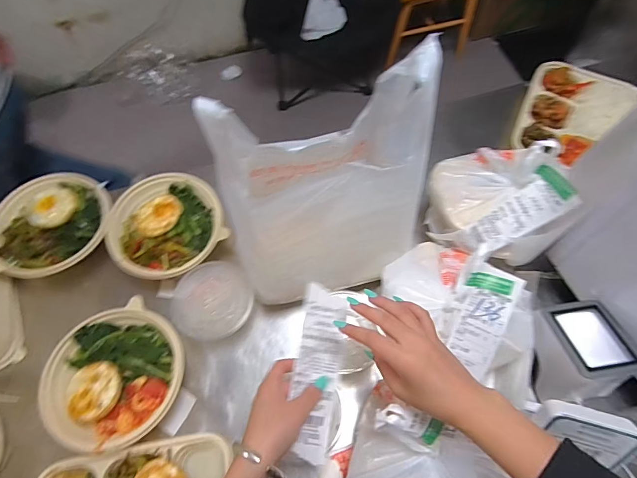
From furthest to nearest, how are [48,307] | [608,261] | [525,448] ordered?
[48,307]
[608,261]
[525,448]

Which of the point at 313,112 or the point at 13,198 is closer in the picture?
the point at 13,198

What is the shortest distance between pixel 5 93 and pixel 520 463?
1103mm

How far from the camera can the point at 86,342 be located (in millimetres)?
538

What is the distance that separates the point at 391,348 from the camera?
374 mm

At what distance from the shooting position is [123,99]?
160.0 cm

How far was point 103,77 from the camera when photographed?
65.52 inches

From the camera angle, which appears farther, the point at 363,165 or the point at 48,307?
the point at 48,307

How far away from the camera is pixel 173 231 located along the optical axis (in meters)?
0.602

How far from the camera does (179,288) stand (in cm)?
56.5

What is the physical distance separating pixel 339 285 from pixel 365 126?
0.227 metres

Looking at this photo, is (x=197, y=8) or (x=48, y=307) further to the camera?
(x=197, y=8)

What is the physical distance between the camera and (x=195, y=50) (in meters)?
1.666

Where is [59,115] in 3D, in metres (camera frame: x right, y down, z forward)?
(-1.026, -0.489, 1.538)

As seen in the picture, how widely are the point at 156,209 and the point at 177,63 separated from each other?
1.322 meters

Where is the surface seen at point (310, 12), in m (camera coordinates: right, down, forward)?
(-0.031, -0.889, 1.526)

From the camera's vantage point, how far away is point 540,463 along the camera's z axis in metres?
0.322

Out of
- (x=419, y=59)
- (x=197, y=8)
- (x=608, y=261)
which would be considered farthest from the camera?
(x=197, y=8)

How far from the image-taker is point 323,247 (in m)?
0.513

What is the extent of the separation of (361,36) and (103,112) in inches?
41.97

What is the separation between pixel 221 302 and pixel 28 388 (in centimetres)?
31.5

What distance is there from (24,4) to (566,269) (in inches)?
75.09

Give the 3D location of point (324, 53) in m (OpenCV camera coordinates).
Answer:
(0.026, -0.745, 1.561)
